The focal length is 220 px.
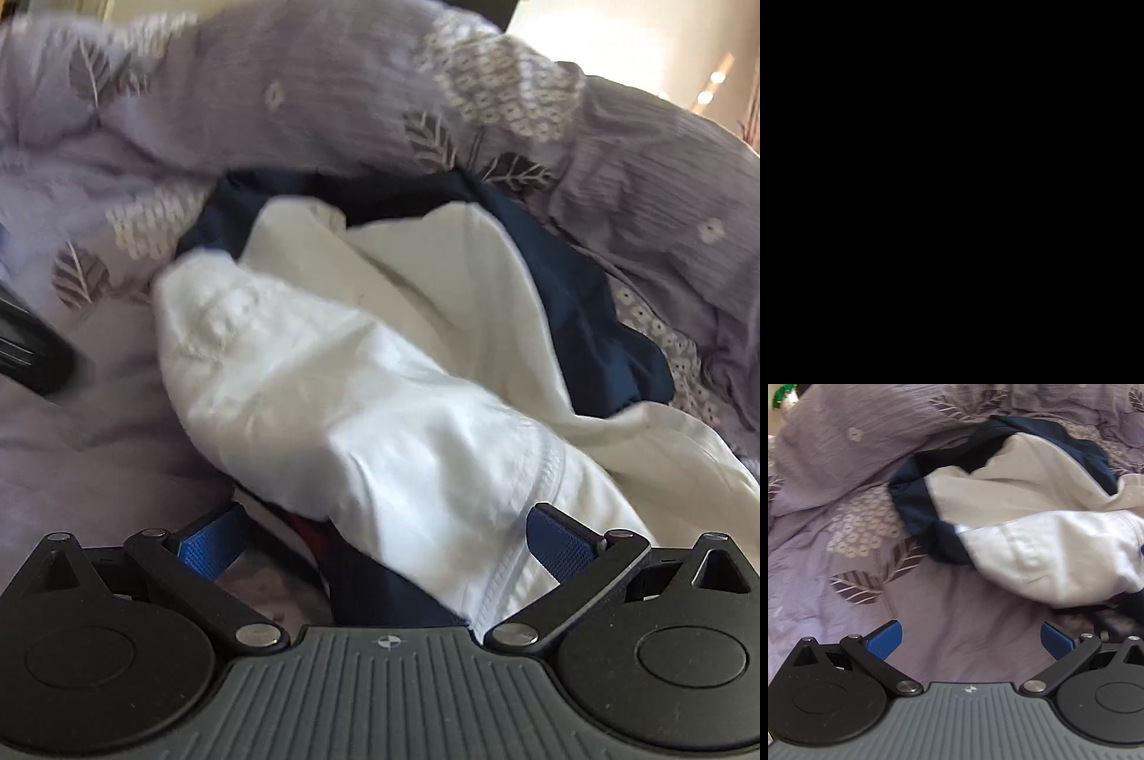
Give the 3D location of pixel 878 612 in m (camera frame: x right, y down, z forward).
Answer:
(-0.105, 0.053, 0.277)

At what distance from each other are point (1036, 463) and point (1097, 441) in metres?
0.292

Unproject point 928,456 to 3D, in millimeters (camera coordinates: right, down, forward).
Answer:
(-52, -207, 345)

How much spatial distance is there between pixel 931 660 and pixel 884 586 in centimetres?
12.4

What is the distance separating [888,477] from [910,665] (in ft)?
1.126

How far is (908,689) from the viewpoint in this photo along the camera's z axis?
6.1 cm

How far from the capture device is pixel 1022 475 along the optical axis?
29.0 centimetres

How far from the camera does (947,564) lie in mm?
296

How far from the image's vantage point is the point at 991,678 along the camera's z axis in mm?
219

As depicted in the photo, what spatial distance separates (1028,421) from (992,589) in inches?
13.14

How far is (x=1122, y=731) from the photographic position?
0.031 m

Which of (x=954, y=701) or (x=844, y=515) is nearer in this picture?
(x=954, y=701)

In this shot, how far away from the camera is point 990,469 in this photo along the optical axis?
29.7cm

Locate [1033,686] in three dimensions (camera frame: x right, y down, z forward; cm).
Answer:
(2.5, 3.7, 5.9)

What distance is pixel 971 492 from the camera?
29.8 centimetres

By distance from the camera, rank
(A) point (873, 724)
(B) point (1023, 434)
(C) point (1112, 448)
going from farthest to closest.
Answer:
(C) point (1112, 448), (B) point (1023, 434), (A) point (873, 724)

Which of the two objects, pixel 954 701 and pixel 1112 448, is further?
pixel 1112 448

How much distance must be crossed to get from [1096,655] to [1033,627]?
172 mm

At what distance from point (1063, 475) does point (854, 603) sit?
1.172ft

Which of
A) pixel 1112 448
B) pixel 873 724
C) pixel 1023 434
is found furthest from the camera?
pixel 1112 448

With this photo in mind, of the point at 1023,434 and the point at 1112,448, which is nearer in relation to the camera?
the point at 1023,434

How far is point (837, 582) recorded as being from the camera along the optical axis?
1.014 ft

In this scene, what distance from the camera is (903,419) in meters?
0.323
